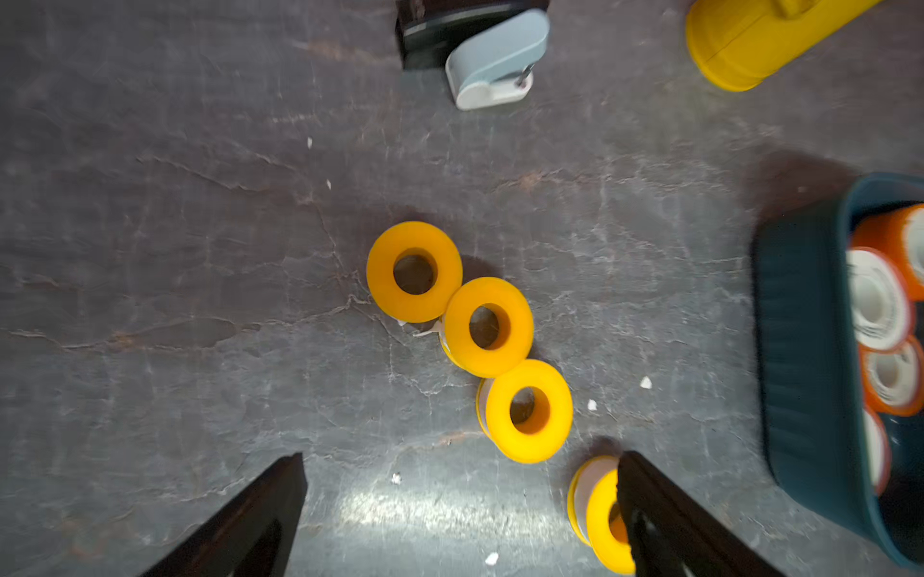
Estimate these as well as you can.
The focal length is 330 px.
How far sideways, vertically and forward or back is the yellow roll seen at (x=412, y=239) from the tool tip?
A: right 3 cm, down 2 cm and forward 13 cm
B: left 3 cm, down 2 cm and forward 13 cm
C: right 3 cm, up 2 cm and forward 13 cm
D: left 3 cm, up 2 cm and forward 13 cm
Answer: D
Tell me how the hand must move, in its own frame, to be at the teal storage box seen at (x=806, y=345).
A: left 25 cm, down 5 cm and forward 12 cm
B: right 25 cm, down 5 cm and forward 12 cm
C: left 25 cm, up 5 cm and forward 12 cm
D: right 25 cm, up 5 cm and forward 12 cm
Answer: B
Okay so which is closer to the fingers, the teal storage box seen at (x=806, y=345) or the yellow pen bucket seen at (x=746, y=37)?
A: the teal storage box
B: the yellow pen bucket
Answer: A
